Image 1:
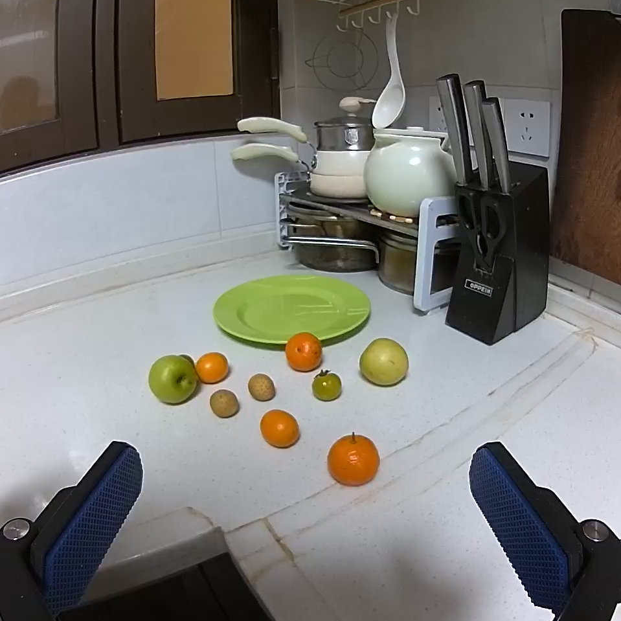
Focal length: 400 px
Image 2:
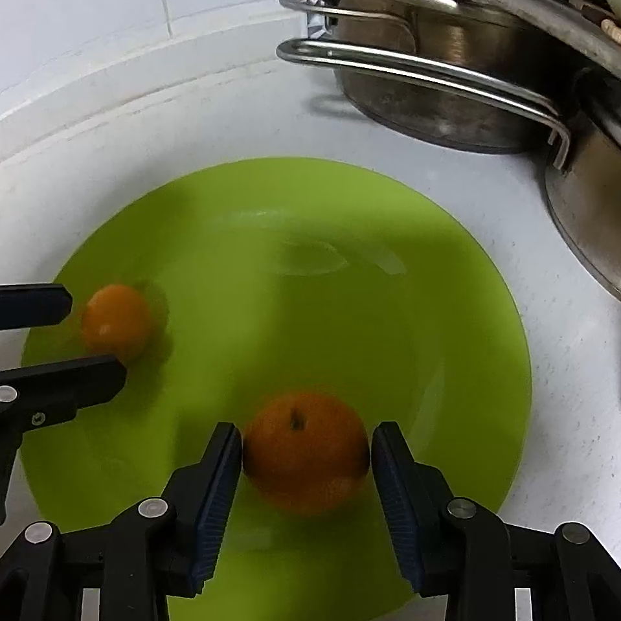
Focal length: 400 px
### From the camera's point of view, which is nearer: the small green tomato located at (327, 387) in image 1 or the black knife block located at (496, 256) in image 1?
The small green tomato is nearer the lens.

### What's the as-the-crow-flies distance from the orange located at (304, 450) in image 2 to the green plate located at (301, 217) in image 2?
About 13.2 cm.

